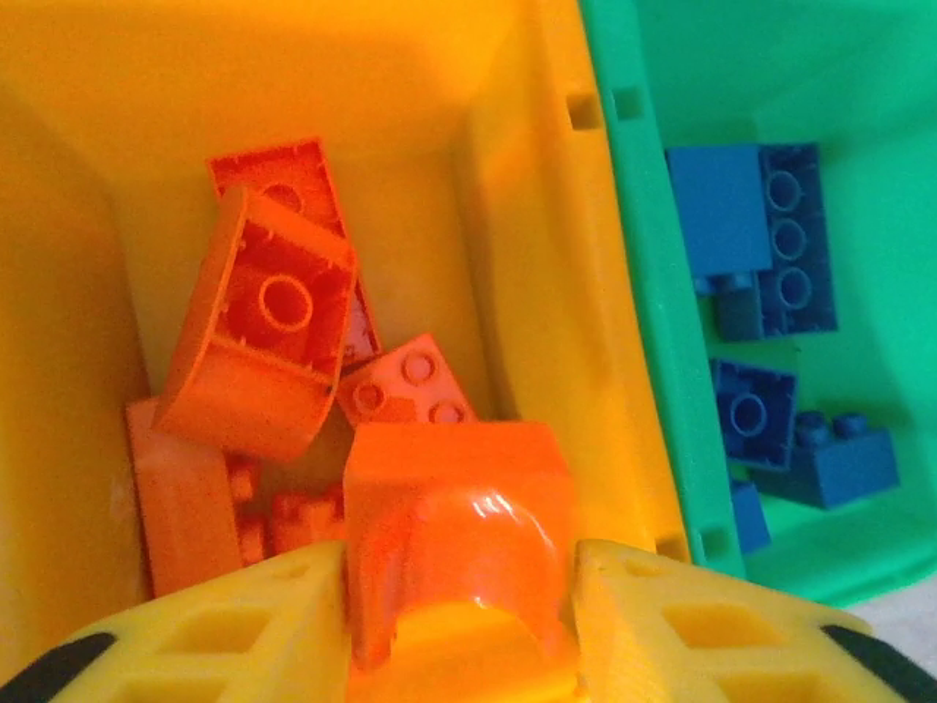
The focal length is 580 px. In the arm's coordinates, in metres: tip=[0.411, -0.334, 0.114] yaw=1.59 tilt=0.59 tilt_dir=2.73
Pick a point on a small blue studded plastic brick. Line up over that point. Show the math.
Small blue studded plastic brick: at (756, 399)
Spot straight below the gripper: (464, 570)
Error right in the picture ≈ 0.113 m
Error up in the picture ≈ 0.027 m
Picture right, in the arm's axes = (cos(yaw), sin(yaw)) = (cos(1.59), sin(1.59)) = (-0.019, 1.000)
Picture up, in the arm's axes = (-sin(yaw), cos(yaw)) = (-1.000, -0.019)
Move = error right * picture right + error up * picture up = 0.113 * (-0.019, 1.000) + 0.027 * (-1.000, -0.019) = (-0.029, 0.112) m
Target = tip + move = (0.411, -0.334) + (-0.029, 0.112) = (0.382, -0.222) m
Distance to move = sqrt((-0.029)^2 + 0.112^2) = 0.116 m
Lined up before moving (within 0.02 m)? 0.116 >= 0.02, so no
